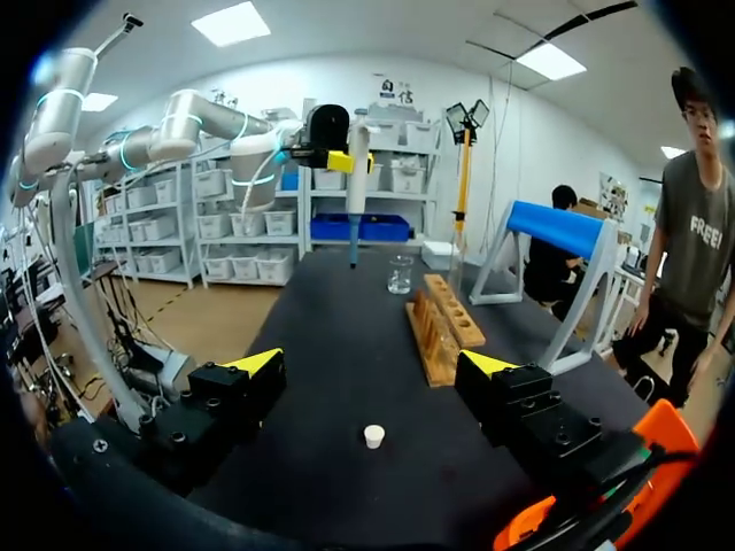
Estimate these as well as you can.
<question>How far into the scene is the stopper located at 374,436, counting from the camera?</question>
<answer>21.4 cm</answer>
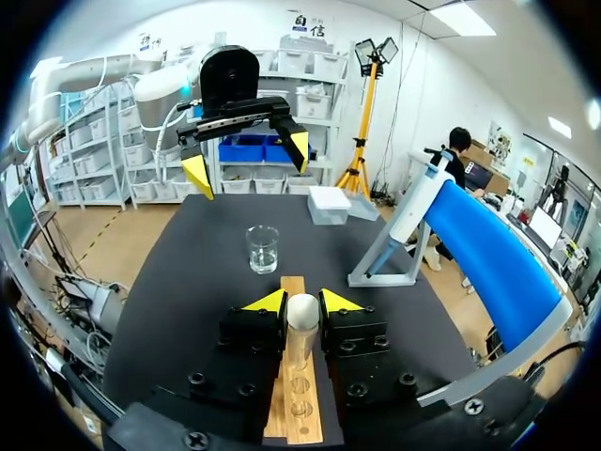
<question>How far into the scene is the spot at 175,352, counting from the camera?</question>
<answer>21.6 cm</answer>
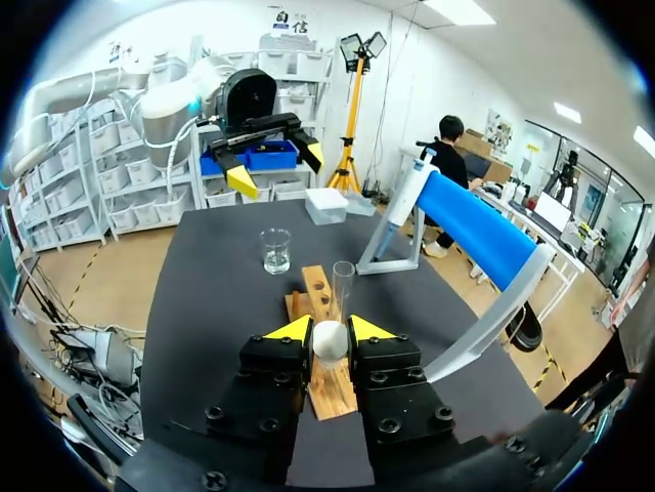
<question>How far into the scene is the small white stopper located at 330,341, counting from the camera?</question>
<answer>9.3 cm</answer>
